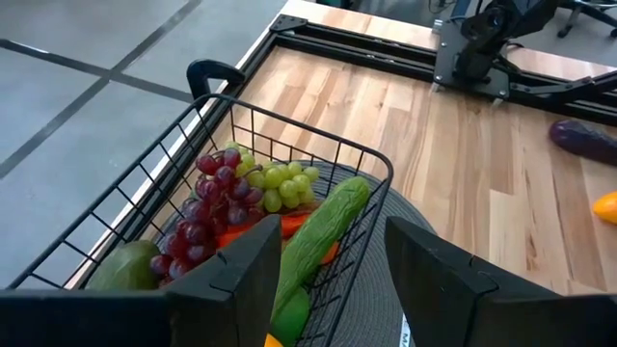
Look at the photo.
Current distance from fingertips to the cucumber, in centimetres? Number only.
17.6
